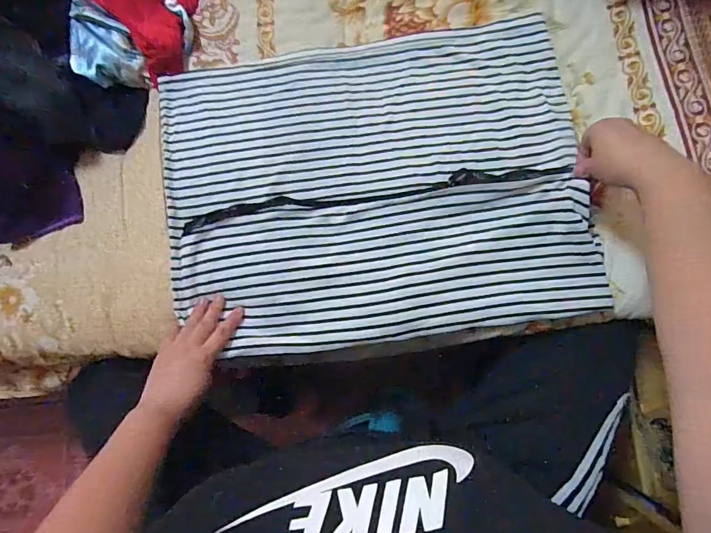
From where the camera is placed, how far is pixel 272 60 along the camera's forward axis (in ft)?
1.998

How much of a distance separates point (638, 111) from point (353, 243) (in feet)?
1.267

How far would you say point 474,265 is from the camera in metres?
0.542

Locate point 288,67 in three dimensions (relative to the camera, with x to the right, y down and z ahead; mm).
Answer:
(-91, -272, 603)

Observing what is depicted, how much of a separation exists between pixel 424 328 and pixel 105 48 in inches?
21.88

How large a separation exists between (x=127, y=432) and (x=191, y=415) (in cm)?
6.4

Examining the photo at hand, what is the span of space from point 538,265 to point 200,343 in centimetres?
40.7

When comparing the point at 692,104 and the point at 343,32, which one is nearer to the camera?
the point at 692,104

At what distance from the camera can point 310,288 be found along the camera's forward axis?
1.867 ft

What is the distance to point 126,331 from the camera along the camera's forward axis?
578 mm

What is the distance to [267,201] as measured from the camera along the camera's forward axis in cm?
56.5

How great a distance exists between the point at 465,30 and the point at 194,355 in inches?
21.14

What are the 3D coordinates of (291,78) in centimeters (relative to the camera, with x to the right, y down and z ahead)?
(-8.6, -25.4, 59.8)

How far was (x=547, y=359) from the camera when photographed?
0.514 m

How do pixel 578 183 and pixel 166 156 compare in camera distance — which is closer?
pixel 578 183

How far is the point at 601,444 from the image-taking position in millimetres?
477

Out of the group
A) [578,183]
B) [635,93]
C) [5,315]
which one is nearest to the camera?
[578,183]

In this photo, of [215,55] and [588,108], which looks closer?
[588,108]

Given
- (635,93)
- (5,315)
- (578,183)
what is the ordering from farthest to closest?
1. (5,315)
2. (635,93)
3. (578,183)

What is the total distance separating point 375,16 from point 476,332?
456 millimetres

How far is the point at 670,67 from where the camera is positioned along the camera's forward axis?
1.724ft

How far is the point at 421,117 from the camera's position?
57.1 centimetres

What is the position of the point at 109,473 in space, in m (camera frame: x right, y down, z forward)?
(-0.219, 0.185, 0.407)
